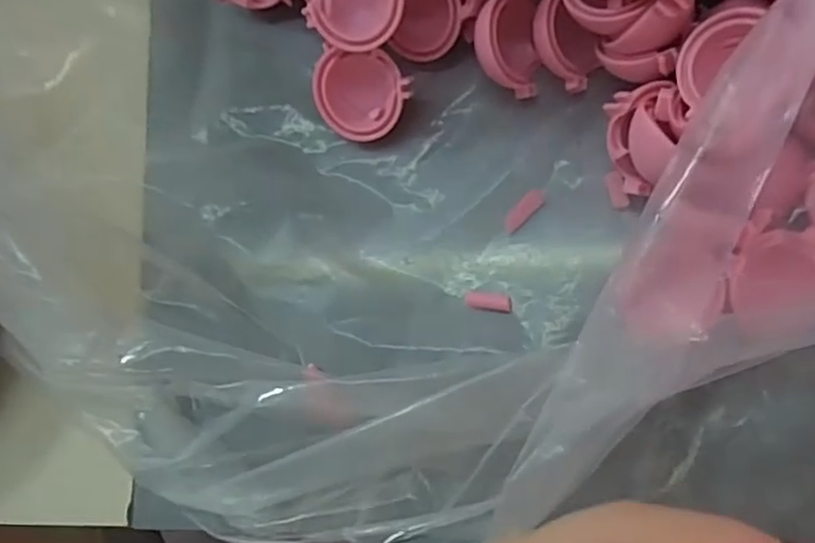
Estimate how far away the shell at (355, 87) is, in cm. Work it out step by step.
Edge pixels: (312, 93), (411, 93)
Physical span ≈ 3.2 cm
Span in pixels = 411 − 312 = 99 px
Focal length ≈ 670 px
Distance = focal length × physical span ÷ span in pixels = 670 × 3.2 ÷ 99 = 21.7 cm
